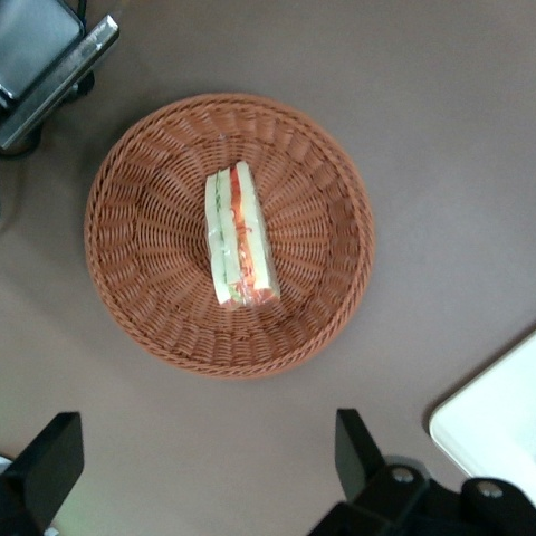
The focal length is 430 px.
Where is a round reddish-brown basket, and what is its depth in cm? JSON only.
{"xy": [146, 240], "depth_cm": 48.5}
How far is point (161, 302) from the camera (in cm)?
50.4
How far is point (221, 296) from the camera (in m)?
0.38
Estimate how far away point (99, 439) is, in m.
0.56
